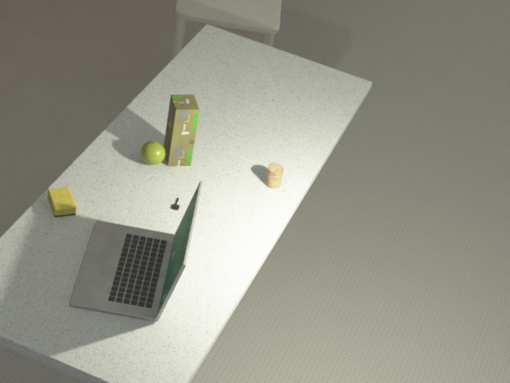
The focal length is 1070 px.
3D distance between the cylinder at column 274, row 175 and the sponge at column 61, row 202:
0.63 metres.
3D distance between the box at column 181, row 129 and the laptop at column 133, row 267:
0.50 metres.
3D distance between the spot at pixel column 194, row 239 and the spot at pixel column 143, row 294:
0.28 metres.
